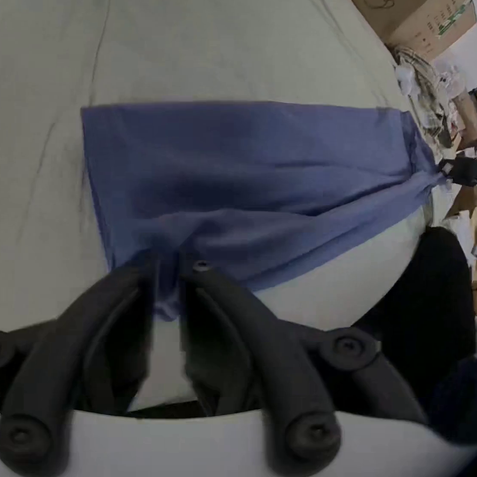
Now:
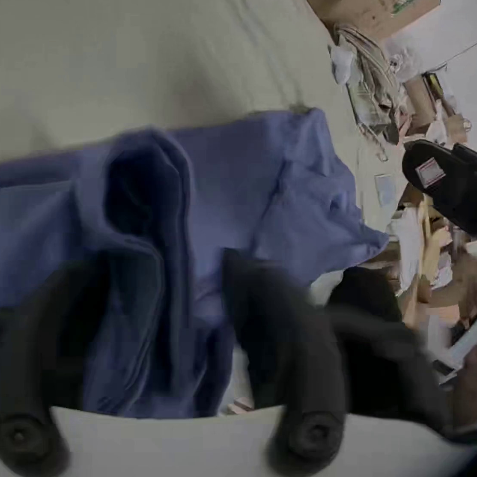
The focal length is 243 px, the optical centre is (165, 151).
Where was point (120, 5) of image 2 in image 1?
[291, 30]
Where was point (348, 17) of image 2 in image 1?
[404, 41]
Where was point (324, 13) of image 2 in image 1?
[386, 38]
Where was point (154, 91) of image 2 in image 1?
[324, 81]
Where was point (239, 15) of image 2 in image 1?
[343, 42]
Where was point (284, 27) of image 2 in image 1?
[366, 50]
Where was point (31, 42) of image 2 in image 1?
[264, 42]
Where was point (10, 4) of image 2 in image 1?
[239, 16]
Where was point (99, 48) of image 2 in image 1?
[294, 53]
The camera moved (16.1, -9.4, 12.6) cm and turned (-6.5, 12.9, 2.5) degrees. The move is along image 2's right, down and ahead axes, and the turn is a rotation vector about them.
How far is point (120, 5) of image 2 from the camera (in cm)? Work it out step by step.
Match in image 1: (291, 30)
Lens distortion: too large to triangulate
Depth by eye ≈ 20.9 cm
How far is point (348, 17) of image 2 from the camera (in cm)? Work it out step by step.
Match in image 1: (404, 41)
Lens distortion: too large to triangulate
Depth by eye ≈ 55.7 cm
